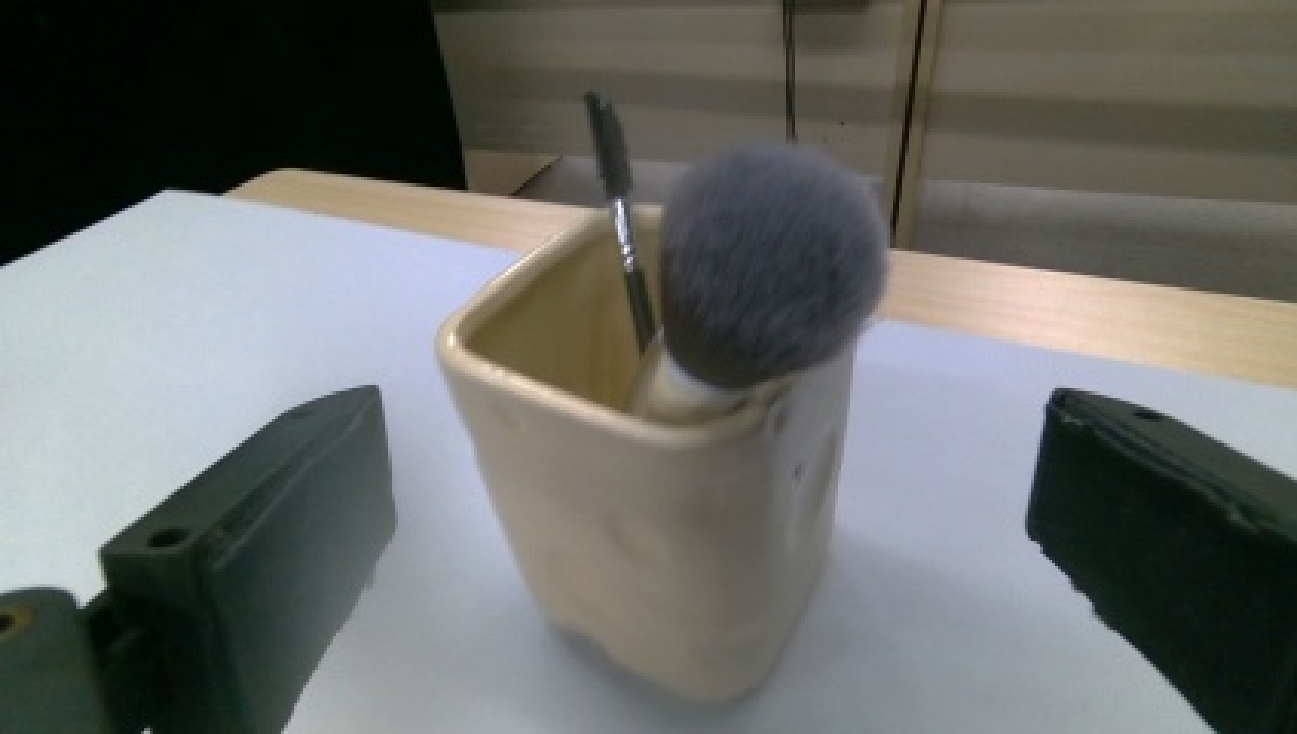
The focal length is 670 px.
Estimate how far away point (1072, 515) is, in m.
0.083
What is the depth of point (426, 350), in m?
0.338
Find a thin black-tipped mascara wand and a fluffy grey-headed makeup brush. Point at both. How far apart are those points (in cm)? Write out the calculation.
Thin black-tipped mascara wand: pixel (616, 191), depth ≈ 18.7 cm
Fluffy grey-headed makeup brush: pixel (772, 267), depth ≈ 8.7 cm
Offset in the image plane ≈ 4.4 cm
Depth offset = 18.7 - 8.7 = 10.0 cm
Straight-line distance = √(offset in the image plane² + depth offset²) = √(4.4² + 10.0²) = 10.9 cm
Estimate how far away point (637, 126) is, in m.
1.531
